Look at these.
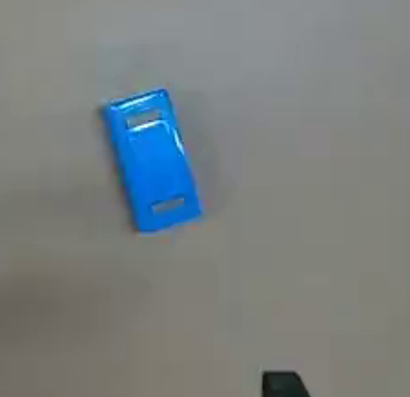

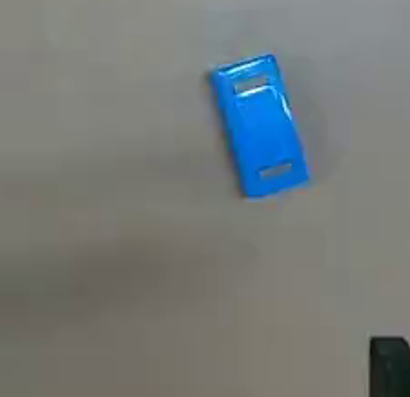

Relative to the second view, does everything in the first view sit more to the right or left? left
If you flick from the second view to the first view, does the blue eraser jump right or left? left
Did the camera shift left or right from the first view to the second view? left
